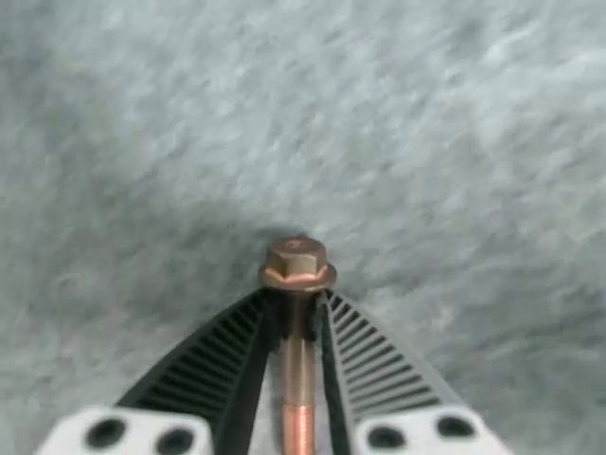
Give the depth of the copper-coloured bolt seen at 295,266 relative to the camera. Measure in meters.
0.11 m
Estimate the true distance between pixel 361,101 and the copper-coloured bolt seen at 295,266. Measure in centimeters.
4 cm
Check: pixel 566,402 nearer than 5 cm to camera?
No
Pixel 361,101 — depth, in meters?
0.10 m
